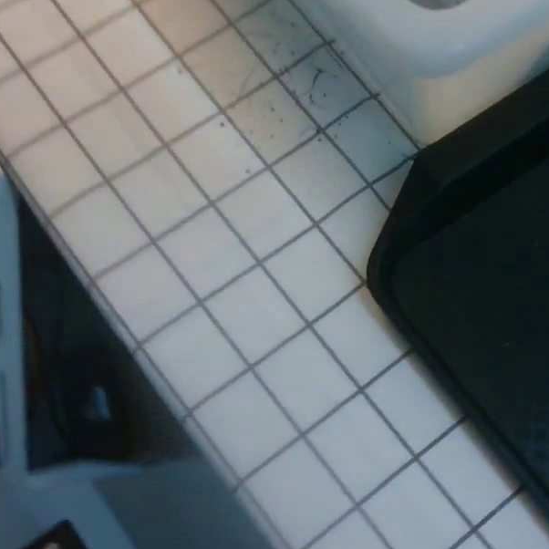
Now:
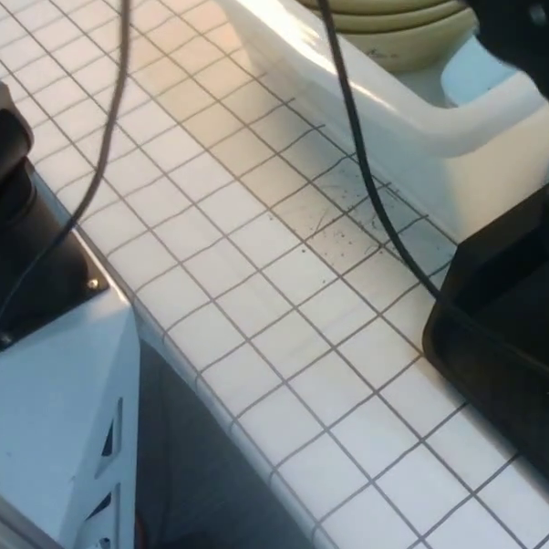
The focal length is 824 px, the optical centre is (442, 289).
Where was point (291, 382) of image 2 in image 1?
[207, 303]
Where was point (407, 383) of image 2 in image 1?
[345, 317]
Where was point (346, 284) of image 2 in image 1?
[275, 177]
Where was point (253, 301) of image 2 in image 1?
[160, 187]
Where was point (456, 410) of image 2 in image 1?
[400, 357]
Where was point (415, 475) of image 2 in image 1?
[352, 431]
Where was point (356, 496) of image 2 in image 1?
[284, 452]
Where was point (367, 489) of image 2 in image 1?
[296, 444]
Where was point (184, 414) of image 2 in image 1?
[76, 311]
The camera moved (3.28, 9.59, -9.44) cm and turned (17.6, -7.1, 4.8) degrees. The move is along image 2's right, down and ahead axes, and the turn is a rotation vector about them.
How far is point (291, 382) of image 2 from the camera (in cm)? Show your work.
In image 1: (207, 303)
Lens distortion: small
With the camera's turn undone = (207, 303) rotated by (-17.6, 7.1, -4.8) degrees = (318, 578)
Shift in y = 578 - 382 = 196 px
Pixels from centre = 578 - 289 = 289 px
Depth = (focal length * move down - pixels from centre * move ahead) / shift = (824 * 9.59 - 289 * (-9.44)) / 196 = (7902.16 - (-2728.16)) / 196 = 10630.32 / 196 = 54.2 cm
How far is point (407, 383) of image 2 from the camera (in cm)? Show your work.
In image 1: (345, 317)
Lens distortion: small
With the camera's turn undone = (345, 317) rotated by (-17.6, 7.1, -4.8) degrees = (459, 585)
Shift in y = 585 - 383 = 202 px
Pixels from centre = 585 - 289 = 296 px
Depth = (focal length * move down - pixels from centre * move ahead) / shift = (824 * 9.59 - 296 * (-9.44)) / 202 = (7902.16 - (-2794.24)) / 202 = 10696.4 / 202 = 53.0 cm
